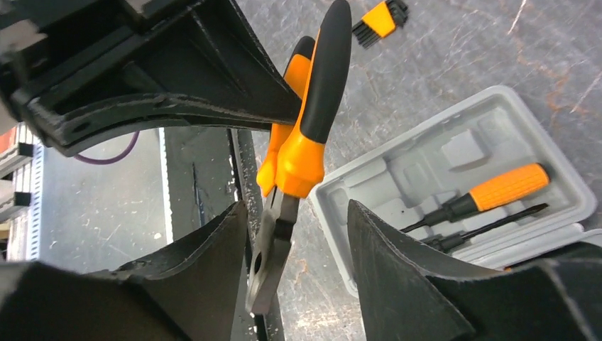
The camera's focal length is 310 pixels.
- Suppose a robot labels objects in order along a horizontal pass, and the pliers @ (291, 170) gets a later label than the screwdriver @ (512, 185). Did it start at the right or left?
- Right.
- With the photo rotated by one half turn, is the pliers @ (291, 170) to the left or right of the screwdriver @ (512, 185)?
- Right.
